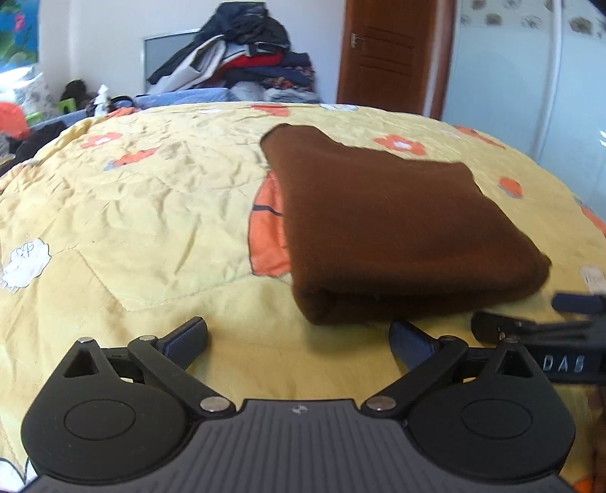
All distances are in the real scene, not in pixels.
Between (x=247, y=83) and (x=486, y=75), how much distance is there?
155.2 cm

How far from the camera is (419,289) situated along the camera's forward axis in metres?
0.153

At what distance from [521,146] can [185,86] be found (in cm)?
194.9

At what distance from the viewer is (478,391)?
0.184ft

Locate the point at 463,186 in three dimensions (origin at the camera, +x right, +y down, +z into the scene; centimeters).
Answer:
(15.6, -6.2, 22.8)

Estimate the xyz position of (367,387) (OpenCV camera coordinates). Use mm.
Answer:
(38, 72, 140)

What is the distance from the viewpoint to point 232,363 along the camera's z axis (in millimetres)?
147

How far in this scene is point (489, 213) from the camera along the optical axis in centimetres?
18.9

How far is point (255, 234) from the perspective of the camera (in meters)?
0.224

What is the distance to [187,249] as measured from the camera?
21.0cm

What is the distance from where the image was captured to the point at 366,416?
56mm

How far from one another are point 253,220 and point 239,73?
1957 mm

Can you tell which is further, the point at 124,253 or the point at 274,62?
the point at 274,62

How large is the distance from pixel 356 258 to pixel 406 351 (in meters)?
0.057

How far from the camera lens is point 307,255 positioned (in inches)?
5.99

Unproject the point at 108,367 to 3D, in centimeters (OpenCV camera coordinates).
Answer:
(-5.8, 3.5, 6.9)

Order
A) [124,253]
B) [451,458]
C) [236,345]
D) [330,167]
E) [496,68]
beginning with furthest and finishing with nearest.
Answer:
1. [496,68]
2. [330,167]
3. [124,253]
4. [236,345]
5. [451,458]

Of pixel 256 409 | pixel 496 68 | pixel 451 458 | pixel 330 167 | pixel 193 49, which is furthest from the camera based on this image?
pixel 193 49

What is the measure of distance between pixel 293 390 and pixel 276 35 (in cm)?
214.8

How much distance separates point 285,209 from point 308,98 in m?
2.096

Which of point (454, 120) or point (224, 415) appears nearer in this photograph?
point (224, 415)

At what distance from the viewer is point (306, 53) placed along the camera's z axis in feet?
6.238

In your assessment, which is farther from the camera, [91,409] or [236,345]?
[236,345]
